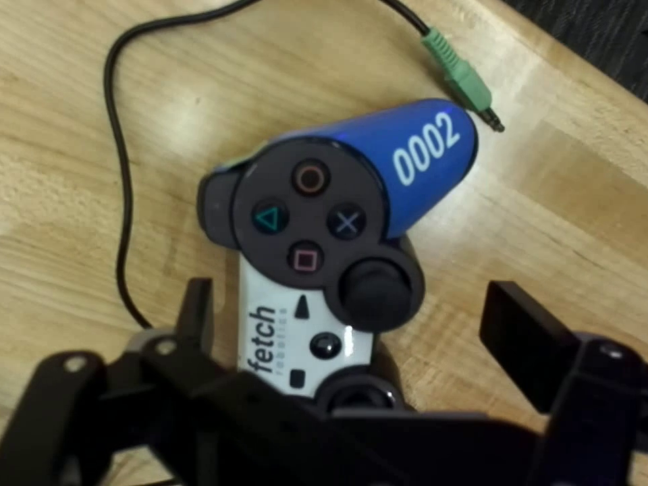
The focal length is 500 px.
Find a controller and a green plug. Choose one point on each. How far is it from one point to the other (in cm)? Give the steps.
Controller: pixel (316, 203), depth ≈ 14.8 cm
Green plug: pixel (463, 78), depth ≈ 17.2 cm
Difference across the image ≈ 7.0 cm
Depth difference = 17.2 − 14.8 = 2.4 cm
Straight-line distance = √(difference across the image² + depth difference²) = √(7.0² + 2.4²) = 7.4 cm
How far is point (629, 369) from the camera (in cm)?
10.7
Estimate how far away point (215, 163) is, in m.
0.19
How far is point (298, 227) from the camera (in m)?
0.15
